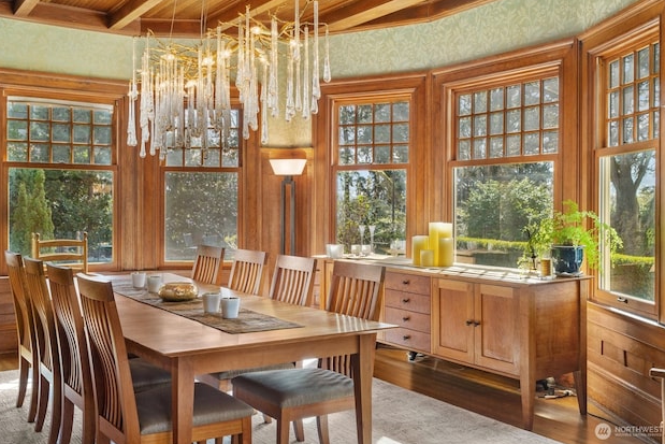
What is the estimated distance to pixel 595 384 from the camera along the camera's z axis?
4397 mm

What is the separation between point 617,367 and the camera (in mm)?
4127

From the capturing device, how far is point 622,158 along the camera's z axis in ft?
13.9

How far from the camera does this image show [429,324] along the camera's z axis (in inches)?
192

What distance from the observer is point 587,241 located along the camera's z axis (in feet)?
13.8

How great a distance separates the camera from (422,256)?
203 inches

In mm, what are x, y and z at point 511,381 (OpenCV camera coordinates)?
(1312, 1163, 4864)

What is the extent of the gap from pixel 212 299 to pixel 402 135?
317cm

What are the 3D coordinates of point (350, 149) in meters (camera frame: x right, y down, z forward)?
(0.17, -0.68, 6.24)

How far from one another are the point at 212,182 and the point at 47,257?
1.65 metres

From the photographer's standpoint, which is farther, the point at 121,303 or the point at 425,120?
the point at 425,120

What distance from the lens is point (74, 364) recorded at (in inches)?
124

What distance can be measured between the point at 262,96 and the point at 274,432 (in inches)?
74.2

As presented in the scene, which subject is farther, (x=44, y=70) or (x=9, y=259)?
(x=44, y=70)

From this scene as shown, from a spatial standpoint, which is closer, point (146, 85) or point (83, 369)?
point (83, 369)

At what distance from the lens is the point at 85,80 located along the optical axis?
19.6ft

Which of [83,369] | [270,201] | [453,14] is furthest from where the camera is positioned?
[270,201]

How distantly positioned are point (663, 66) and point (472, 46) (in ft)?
6.47

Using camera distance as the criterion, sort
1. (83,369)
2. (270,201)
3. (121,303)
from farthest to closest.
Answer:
(270,201) > (121,303) > (83,369)

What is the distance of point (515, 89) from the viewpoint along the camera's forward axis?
5.17 metres

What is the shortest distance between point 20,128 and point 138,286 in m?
2.52

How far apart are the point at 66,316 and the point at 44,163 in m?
3.32

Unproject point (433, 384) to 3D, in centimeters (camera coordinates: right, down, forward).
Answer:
(72, 116, 477)
